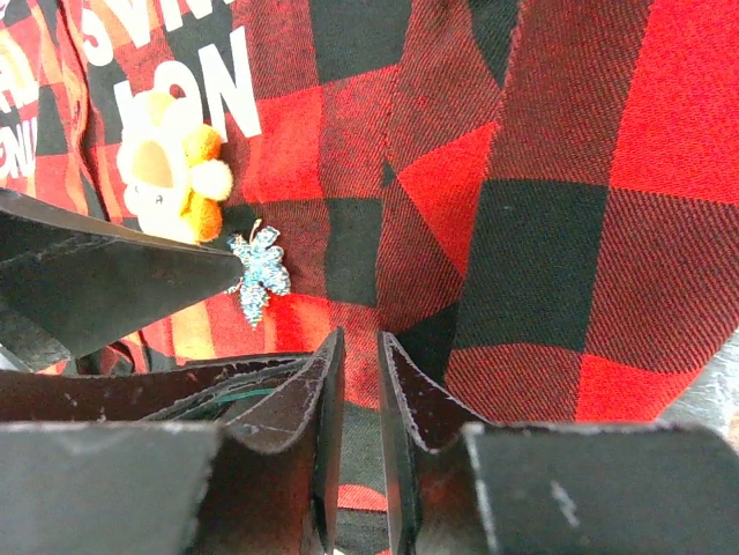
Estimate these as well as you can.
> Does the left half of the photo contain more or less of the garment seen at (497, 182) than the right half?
less
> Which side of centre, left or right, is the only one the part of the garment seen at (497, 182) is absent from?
left
